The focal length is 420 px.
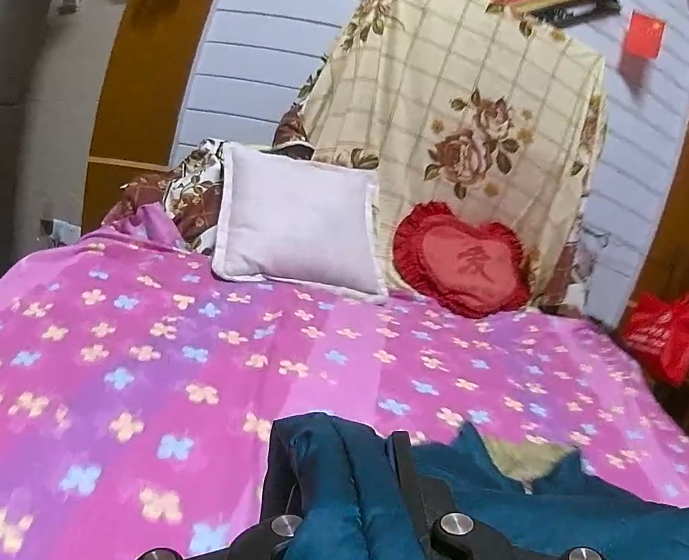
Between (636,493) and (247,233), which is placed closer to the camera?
(636,493)

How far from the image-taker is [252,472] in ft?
1.254

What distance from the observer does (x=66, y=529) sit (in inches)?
9.73

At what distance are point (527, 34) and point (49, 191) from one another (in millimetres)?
1794

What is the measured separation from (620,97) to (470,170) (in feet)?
2.421

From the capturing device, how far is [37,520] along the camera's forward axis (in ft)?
0.794

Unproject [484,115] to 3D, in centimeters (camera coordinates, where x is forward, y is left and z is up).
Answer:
(116.8, -41.4, 51.9)

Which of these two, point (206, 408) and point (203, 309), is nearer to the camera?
point (206, 408)

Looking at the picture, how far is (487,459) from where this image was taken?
1.444 feet

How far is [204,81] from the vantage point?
1254 mm

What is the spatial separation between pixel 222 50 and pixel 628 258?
1676mm

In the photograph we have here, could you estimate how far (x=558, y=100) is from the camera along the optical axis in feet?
3.692

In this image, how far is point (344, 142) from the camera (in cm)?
115.5

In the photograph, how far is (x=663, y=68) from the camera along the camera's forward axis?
117.0cm

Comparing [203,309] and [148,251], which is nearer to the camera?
[203,309]

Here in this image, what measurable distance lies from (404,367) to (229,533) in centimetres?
44.5

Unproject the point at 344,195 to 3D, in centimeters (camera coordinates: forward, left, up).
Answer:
(108.4, 0.1, 22.3)

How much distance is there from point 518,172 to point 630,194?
551mm

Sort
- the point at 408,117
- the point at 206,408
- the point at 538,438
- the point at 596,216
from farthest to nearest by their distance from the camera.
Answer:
the point at 596,216 → the point at 408,117 → the point at 538,438 → the point at 206,408

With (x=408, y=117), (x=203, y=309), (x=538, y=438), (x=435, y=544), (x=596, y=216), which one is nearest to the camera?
(x=435, y=544)

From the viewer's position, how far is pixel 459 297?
1.194 metres

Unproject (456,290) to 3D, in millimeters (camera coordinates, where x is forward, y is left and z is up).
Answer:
(1198, -326, -27)

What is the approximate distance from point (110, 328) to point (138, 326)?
4.6cm
